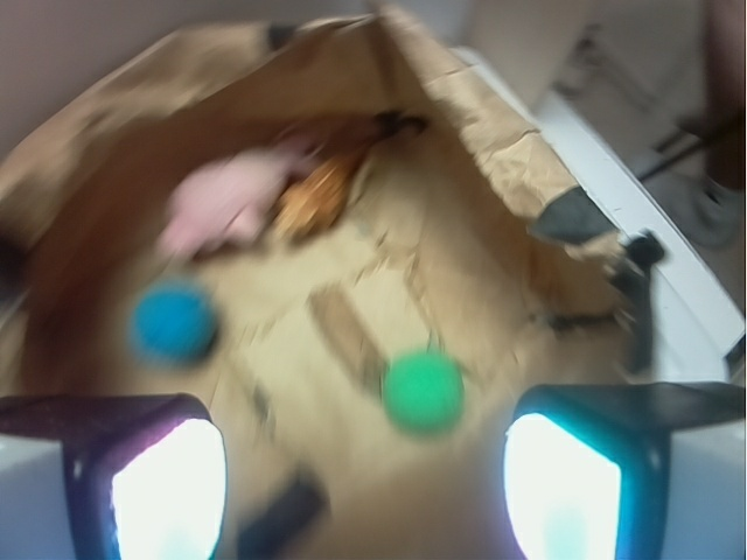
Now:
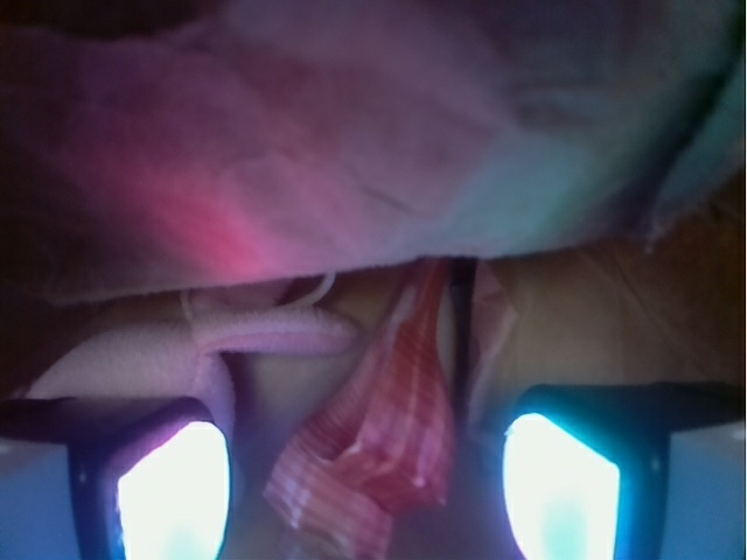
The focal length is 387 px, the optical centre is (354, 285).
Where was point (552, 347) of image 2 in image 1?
[396, 194]
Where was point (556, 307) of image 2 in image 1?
[402, 181]
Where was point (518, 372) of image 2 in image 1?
[380, 199]
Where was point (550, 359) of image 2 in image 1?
[394, 198]
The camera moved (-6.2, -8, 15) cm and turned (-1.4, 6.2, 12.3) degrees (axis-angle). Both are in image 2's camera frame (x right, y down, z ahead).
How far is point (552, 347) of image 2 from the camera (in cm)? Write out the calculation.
Match in image 1: (396, 194)
Lens distortion: small
Without the rotation = (396, 194) rotated by (1.4, -6.2, -12.3) degrees = (333, 182)
Shift in x = 333 − 552 = -219 px
Pixels from centre = 333 − 354 = -21 px
Depth = (focal length × move right − pixels from centre × move ahead) ÷ shift = (387 × (-6.2) − (-21) × 15) ÷ (-219) = (-2399.4 − (-315)) ÷ (-219) = -2084.4 ÷ (-219) = 9.5 cm
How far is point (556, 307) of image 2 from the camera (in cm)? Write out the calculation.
Match in image 1: (402, 181)
Lens distortion: small
Without the rotation = (402, 181) rotated by (1.4, -6.2, -12.3) degrees = (336, 168)
Shift in x = 336 − 556 = -220 px
Pixels from centre = 336 − 354 = -18 px
Depth = (focal length × move right − pixels from centre × move ahead) ÷ shift = (387 × (-6.2) − (-18) × 15) ÷ (-220) = (-2399.4 − (-270)) ÷ (-220) = -2129.4 ÷ (-220) = 9.7 cm
